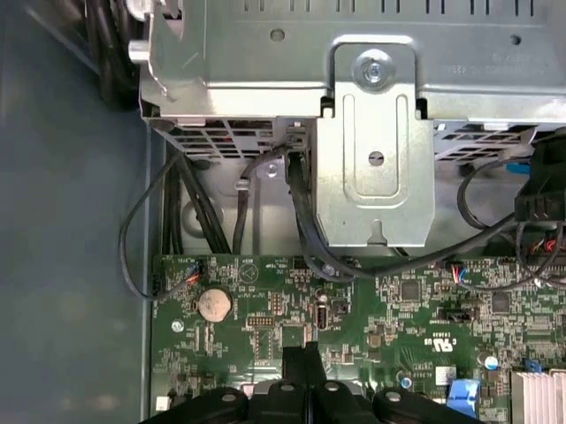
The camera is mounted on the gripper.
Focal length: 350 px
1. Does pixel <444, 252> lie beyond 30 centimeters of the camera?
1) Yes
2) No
2)
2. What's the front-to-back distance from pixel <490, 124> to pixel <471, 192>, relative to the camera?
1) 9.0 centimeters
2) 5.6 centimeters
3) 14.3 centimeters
1)
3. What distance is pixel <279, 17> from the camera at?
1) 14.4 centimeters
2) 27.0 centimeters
1)
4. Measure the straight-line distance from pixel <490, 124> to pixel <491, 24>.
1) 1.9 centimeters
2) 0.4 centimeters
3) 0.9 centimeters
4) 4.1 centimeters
4)
